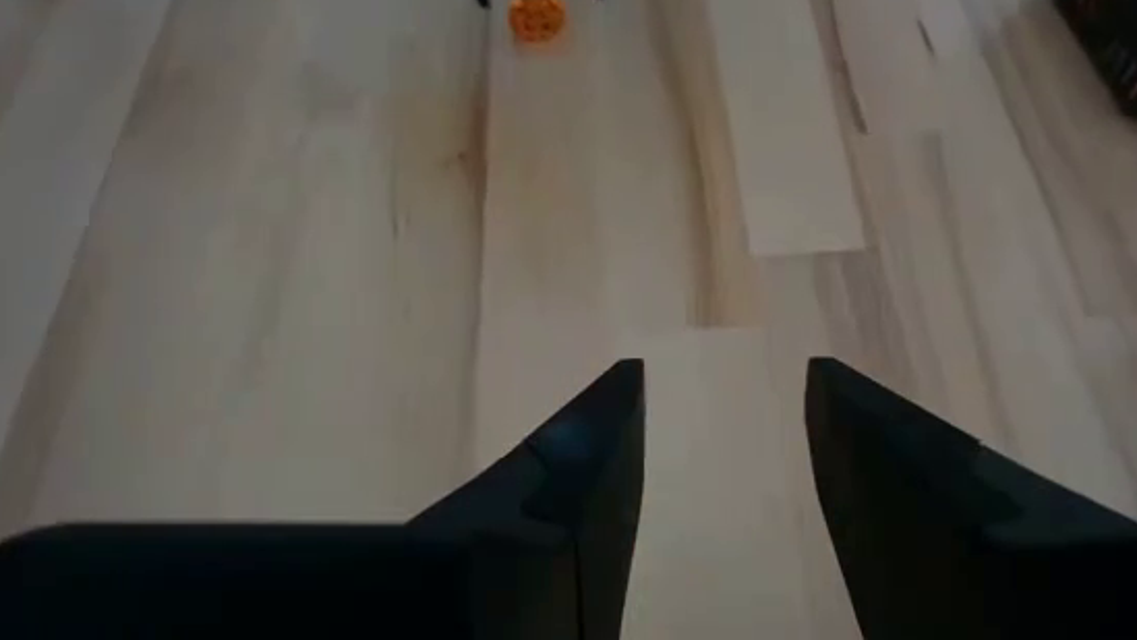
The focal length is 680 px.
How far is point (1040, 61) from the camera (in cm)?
28.5
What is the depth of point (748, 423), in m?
0.21
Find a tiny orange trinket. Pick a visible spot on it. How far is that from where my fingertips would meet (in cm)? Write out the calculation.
Where the fingertips would meet: at (726, 386), depth ≈ 10.9 cm
Tiny orange trinket: at (535, 7), depth ≈ 28.1 cm
Forward = object depth − fingertip depth = 28.1 − 10.9 = 17.2 cm
Right of the fingertips ≈ -6.3 cm
Down from the fingertips ≈ -12.9 cm
Total distance = √(forward² + right² + down²) = √(17.2² + (-6.3)² + (-12.9)²) = 22.4 cm
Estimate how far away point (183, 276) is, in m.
0.23
